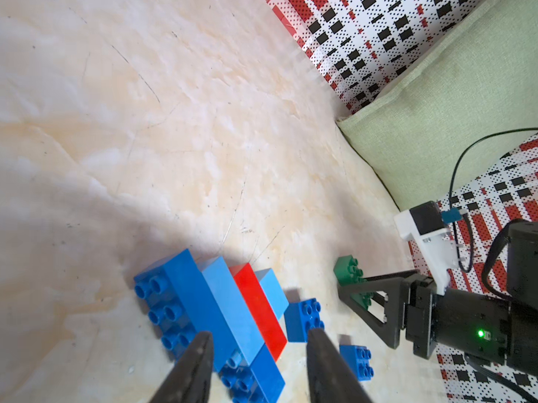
From the camera's view, which side of the small blue brick at (256, 383) should you push, right or left, to slide it toward the long blue brick at (172, 285)? Right
To widen the gap between the long blue brick at (172, 285) and the small blue brick at (256, 383) by moving only the small blue brick at (256, 383), should it be shoved right or left in the image? Right
